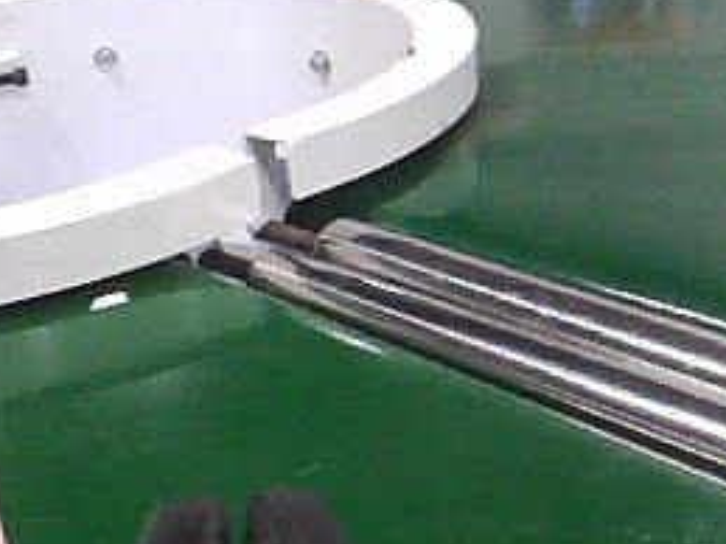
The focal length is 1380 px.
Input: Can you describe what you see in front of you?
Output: A white object with a curved rim, split by a gap, sits on a glossy green surface. Shiny metal tubes with dark, narrower ends run from near the gap towards the right side of the view. Two dark, rounded tips show at the bottom edge, probably the fingers of your gripper.
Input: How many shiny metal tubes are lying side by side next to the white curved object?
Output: Two tubes
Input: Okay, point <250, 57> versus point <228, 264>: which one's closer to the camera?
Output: point <228, 264>
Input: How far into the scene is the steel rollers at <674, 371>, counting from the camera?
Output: about 20.9 inches
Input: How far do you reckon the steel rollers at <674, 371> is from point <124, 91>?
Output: about 27.9 inches
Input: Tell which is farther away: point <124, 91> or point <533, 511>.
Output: point <124, 91>
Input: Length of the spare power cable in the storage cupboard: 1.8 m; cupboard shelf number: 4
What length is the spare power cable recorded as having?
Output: The spare power cable is recorded as 1.8 m long.
